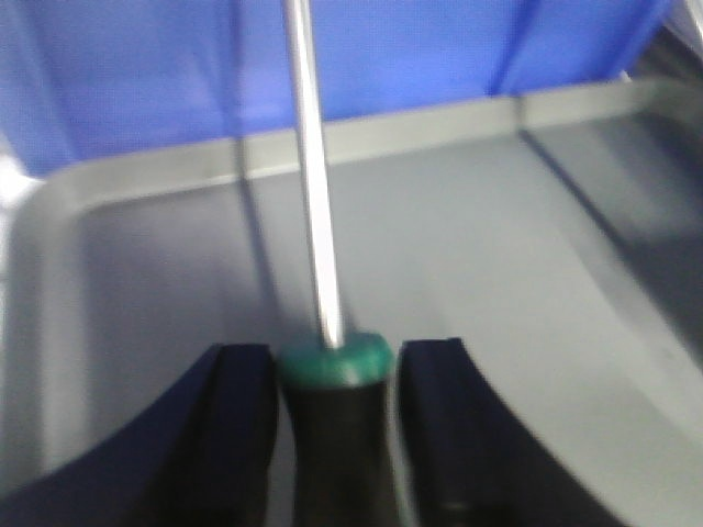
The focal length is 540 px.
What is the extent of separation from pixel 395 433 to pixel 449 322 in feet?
0.215

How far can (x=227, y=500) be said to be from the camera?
67 mm

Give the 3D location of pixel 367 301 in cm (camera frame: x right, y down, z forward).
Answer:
(1.1, 2.5, 21.1)

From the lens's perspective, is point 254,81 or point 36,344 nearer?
point 36,344

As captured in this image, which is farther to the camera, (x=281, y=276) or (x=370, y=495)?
(x=281, y=276)

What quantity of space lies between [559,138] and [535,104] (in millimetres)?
22

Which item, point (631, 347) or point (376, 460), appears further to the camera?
point (631, 347)

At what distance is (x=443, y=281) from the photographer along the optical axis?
22.0 centimetres

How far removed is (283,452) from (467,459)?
0.093 meters

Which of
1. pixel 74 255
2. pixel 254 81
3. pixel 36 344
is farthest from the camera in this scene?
pixel 254 81

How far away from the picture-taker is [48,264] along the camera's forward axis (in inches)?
8.01

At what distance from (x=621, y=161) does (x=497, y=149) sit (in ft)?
0.206

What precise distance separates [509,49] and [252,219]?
0.149 m

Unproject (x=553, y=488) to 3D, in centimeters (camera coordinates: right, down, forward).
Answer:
(2.7, 3.1, 6.8)

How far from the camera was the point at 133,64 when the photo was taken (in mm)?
206

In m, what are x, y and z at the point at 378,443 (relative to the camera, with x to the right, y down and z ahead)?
(0.008, 0.041, 0.109)

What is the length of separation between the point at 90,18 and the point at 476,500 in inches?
7.52

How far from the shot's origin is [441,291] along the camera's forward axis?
21.7 centimetres

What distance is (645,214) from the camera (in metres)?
0.250

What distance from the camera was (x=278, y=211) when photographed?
230 millimetres

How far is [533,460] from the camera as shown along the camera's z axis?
0.074 metres

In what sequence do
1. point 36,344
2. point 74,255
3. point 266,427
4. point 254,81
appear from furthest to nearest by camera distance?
point 254,81 > point 74,255 > point 36,344 > point 266,427

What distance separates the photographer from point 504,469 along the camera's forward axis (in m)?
0.073
